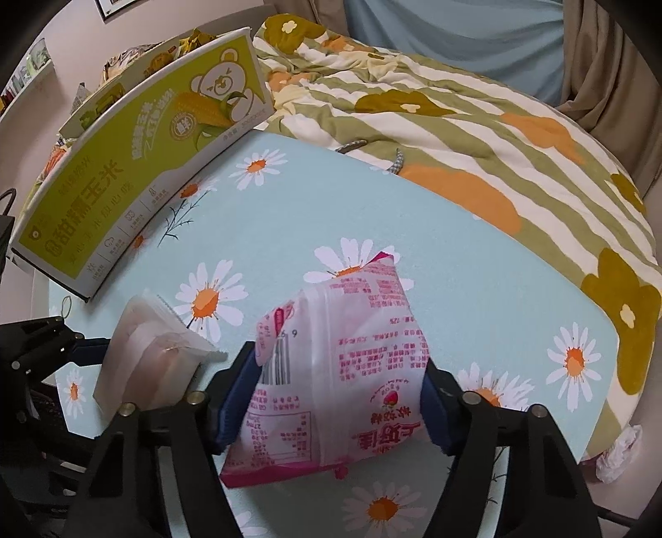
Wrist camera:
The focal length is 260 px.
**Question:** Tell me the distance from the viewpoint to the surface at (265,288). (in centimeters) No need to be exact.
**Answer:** about 15 cm

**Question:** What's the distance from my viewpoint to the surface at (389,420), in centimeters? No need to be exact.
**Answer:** about 8 cm

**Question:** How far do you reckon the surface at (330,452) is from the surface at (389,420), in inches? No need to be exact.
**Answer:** about 1 in

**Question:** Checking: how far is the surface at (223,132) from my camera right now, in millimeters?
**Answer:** about 206 mm

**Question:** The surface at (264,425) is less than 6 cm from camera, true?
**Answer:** no

